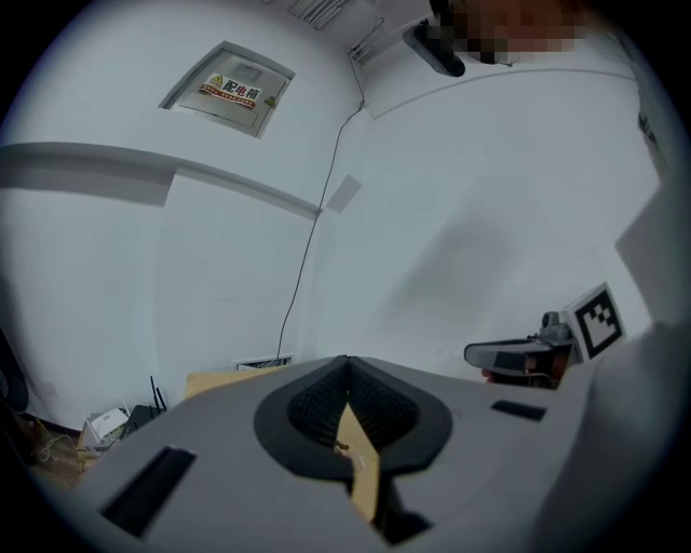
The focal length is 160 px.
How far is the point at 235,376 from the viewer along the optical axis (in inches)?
18.59

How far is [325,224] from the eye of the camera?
81.1 centimetres

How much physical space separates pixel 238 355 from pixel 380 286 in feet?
2.297

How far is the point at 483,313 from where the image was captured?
365 millimetres

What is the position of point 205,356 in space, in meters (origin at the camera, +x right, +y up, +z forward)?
(-0.585, -0.343, 0.520)

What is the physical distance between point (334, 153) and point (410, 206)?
0.545m

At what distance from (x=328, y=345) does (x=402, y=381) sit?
0.799m

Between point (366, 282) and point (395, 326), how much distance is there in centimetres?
21.5

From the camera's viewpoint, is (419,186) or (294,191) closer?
(419,186)

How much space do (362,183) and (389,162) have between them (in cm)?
16.6

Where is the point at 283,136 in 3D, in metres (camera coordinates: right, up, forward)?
(-0.276, 0.627, 0.575)

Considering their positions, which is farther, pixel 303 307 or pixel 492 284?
pixel 303 307

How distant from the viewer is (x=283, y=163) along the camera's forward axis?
602 mm

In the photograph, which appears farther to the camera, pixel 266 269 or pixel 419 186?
pixel 266 269

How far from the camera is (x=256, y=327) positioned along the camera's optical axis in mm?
670

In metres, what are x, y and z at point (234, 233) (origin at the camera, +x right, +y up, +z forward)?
(-0.437, 0.167, 0.566)

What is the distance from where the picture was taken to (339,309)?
767 mm

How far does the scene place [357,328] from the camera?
67.4 centimetres

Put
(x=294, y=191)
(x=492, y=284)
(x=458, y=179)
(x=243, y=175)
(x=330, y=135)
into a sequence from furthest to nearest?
1. (x=330, y=135)
2. (x=294, y=191)
3. (x=243, y=175)
4. (x=458, y=179)
5. (x=492, y=284)

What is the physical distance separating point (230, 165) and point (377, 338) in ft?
2.846

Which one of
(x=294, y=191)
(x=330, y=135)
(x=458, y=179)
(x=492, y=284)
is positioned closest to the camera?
(x=492, y=284)

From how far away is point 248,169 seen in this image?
0.515m

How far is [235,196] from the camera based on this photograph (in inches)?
21.38
